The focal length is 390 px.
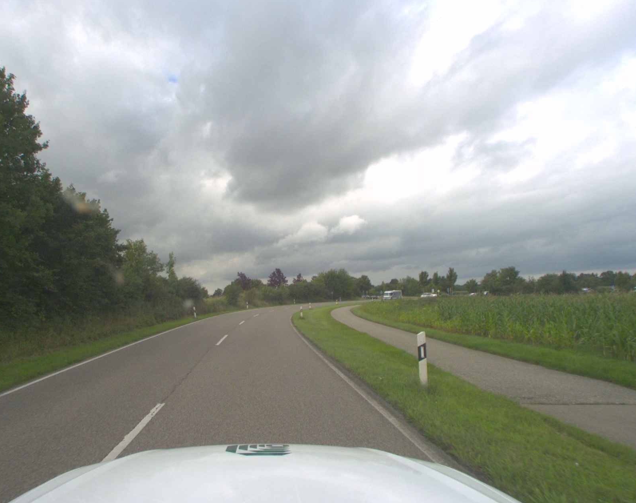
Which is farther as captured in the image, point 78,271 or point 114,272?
point 114,272

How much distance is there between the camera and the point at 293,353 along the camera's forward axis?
11.2 m

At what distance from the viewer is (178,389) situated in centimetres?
632

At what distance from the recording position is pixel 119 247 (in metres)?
22.7

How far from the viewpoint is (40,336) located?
13894 millimetres

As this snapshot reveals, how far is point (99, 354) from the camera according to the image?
34.9 ft

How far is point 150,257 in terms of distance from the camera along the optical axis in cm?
3065

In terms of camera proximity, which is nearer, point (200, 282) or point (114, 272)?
point (114, 272)

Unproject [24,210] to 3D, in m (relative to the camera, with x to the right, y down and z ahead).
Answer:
(-11.20, -1.60, 13.33)

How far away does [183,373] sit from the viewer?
779cm

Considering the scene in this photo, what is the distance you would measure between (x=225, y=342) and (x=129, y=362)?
5181 millimetres

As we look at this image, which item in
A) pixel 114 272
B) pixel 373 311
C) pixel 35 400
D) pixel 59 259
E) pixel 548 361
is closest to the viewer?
pixel 35 400

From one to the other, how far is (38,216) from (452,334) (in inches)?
674

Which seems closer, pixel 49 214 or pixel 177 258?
pixel 49 214

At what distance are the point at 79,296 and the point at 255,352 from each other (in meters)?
13.4

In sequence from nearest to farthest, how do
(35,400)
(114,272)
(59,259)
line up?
(35,400) → (59,259) → (114,272)

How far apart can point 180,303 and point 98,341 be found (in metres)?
18.1

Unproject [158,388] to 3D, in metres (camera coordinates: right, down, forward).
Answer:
(-2.87, 2.41, 6.32)

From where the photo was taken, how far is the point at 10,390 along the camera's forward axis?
6.28 metres

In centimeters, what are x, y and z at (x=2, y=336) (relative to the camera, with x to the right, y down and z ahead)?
(-1136, 296, 1197)

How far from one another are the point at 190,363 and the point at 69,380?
9.10ft

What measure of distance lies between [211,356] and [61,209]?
1064cm

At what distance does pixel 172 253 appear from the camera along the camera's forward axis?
37.6 meters
